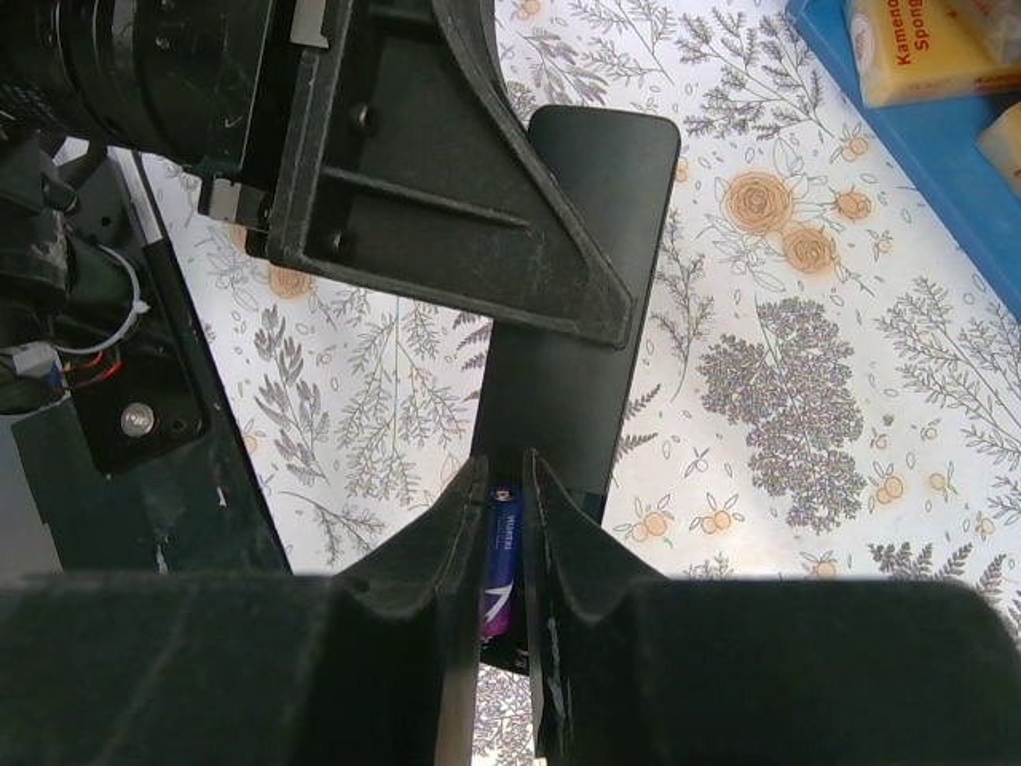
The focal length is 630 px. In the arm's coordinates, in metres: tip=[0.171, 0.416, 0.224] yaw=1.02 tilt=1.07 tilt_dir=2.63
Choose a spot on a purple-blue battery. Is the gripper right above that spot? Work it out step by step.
Purple-blue battery: at (504, 501)
Where the gripper would land: (509, 474)
Error right in the image ≈ -0.001 m
Error up in the image ≈ -0.008 m
Image right, in the arm's axes = (cos(yaw), sin(yaw)) = (cos(1.02), sin(1.02)) = (0.523, 0.852)
Image up, in the arm's axes = (-sin(yaw), cos(yaw)) = (-0.852, 0.523)
Move = error right × image right + error up × image up = -0.001 × (0.523, 0.852) + (-0.008) × (-0.852, 0.523) = (0.006, -0.005) m
Goal = tip + move = (0.171, 0.416) + (0.006, -0.005) = (0.177, 0.411) m
Length of the move = √(0.006² + (-0.005)²) = 0.008 m
Lined up (within 0.02 m)? 0.008 < 0.02, so yes
